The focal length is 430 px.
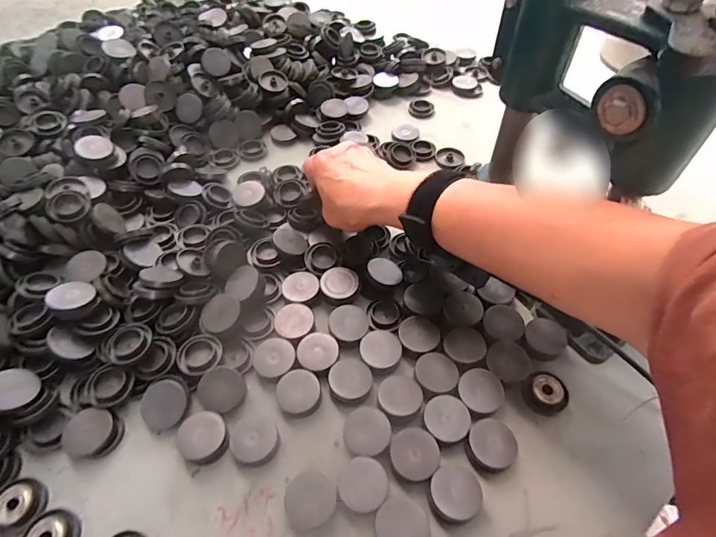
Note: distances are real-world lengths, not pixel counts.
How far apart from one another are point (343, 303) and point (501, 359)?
0.440ft

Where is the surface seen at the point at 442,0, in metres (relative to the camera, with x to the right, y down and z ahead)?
(0.151, -0.481, 0.777)

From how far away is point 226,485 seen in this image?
29.3cm

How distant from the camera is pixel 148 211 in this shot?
0.438 metres

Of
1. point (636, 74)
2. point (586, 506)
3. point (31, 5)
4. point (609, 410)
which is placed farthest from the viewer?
point (31, 5)

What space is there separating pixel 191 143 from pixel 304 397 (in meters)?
0.324

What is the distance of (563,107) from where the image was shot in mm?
315

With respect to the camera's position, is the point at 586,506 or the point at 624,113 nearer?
the point at 624,113

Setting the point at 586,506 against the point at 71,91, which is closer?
the point at 586,506

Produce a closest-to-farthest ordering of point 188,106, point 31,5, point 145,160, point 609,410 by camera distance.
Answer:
point 609,410
point 145,160
point 188,106
point 31,5

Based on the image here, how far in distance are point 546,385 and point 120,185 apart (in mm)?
430

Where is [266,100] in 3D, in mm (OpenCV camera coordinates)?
(-111, -203, 523)

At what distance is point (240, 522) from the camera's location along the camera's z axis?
0.280 meters

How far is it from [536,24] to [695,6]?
9.3 cm

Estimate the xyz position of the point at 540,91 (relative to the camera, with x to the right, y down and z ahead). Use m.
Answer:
(0.137, -0.133, 0.325)

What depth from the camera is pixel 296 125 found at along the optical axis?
52.0 centimetres

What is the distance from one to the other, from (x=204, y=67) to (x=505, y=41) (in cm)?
35.7

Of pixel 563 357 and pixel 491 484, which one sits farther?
pixel 563 357

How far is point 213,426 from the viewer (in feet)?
1.002

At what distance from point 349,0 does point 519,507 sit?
850 mm

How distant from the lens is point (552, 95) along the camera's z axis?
317 mm

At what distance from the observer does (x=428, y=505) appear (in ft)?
0.928

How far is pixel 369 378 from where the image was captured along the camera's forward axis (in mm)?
325
